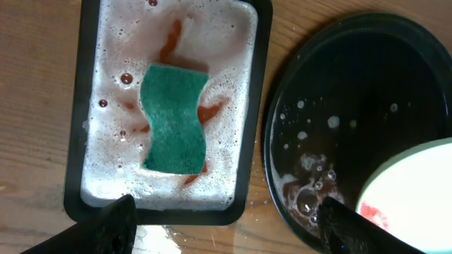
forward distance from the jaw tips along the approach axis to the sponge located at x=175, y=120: 15.5 cm
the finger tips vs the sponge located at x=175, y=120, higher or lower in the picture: lower
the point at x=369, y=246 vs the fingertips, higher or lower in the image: lower
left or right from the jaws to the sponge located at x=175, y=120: left
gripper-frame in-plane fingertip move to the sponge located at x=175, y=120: 5.6 cm left; 3.0 cm down
